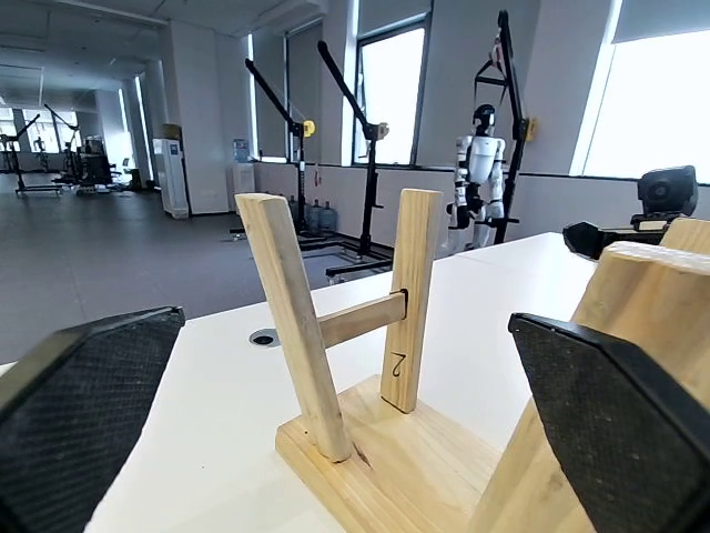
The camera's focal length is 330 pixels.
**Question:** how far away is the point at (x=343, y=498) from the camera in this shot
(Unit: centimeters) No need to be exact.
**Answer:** Around 24 cm.

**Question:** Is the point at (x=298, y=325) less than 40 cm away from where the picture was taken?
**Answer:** yes

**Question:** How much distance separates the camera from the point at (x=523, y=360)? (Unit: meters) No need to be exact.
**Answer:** It's about 0.09 m away.

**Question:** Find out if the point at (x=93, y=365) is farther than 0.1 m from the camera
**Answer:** no

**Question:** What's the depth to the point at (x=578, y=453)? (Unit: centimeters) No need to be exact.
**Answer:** Somewhere near 7 cm.

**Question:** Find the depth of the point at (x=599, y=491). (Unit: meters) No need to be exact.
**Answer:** The point at (x=599, y=491) sits about 0.07 m away.

